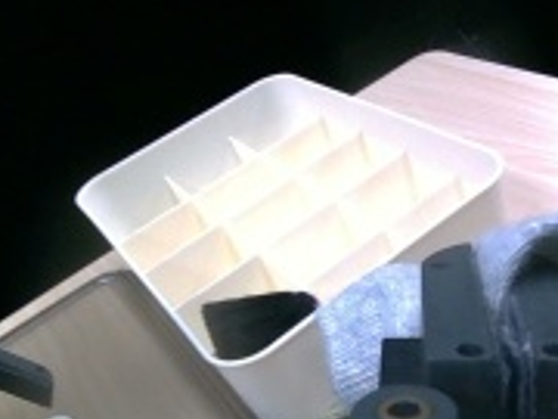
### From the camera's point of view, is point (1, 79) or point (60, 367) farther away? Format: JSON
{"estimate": "point (1, 79)"}

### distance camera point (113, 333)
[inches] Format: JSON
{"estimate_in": 20.5}

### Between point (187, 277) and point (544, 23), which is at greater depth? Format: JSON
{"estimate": "point (544, 23)"}

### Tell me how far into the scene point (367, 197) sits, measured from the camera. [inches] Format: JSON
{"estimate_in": 18.4}

